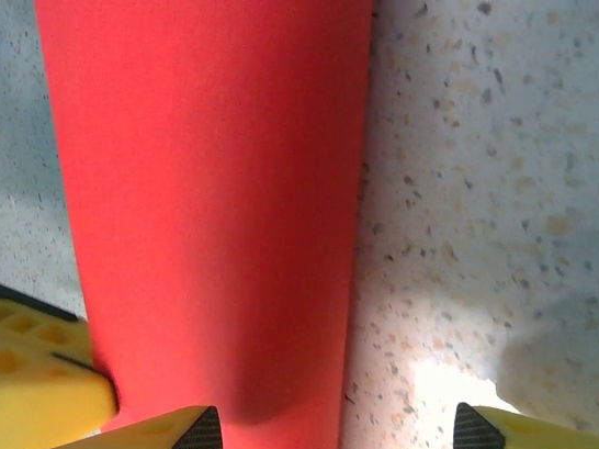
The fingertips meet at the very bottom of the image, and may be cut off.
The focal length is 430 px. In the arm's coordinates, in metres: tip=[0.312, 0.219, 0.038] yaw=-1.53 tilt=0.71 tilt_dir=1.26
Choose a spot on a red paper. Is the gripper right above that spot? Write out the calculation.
Red paper: pixel (210, 198)
Going straight down, the gripper lands at: (407, 375)
Gap right in the image ~ -0.028 m
Gap up in the image ~ 0.049 m
Image right, in the arm's axes = (cos(yaw), sin(yaw)) = (cos(-1.53), sin(-1.53)) = (0.041, -0.999)
Image up, in the arm's axes = (-sin(yaw), cos(yaw)) = (0.999, 0.041)
Move = gap right * image right + gap up * image up = -0.028 * (0.041, -0.999) + 0.049 * (0.999, 0.041) = (0.048, 0.030) m
Target = tip + move = (0.312, 0.219) + (0.048, 0.030) = (0.360, 0.249) m
Distance to move = sqrt(0.048**2 + 0.030**2) = 0.057 m
Lined up (within 0.02 m)? 0.057 >= 0.02, so no
